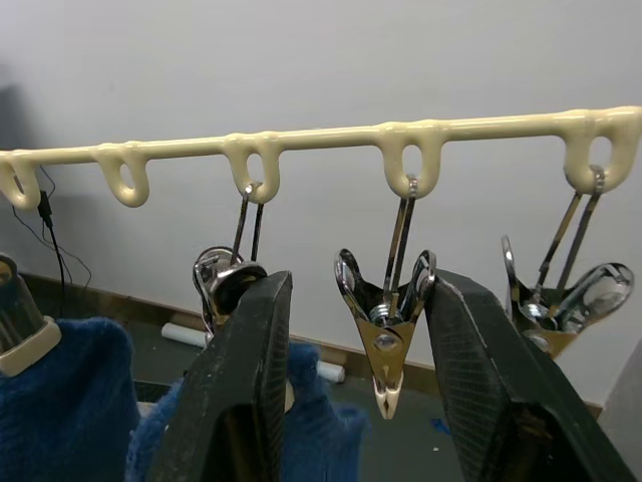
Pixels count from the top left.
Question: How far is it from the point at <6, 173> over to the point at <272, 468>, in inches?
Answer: 6.6

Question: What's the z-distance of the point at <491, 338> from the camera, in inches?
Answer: 2.7

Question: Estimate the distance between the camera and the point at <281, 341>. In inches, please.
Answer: 3.2

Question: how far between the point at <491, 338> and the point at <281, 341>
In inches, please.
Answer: 1.6

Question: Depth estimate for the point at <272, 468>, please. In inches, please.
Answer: 2.6

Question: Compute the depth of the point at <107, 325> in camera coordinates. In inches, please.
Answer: 7.9

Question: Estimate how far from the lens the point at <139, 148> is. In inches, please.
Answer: 5.7

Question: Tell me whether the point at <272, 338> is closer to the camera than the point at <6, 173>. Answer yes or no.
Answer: Yes.

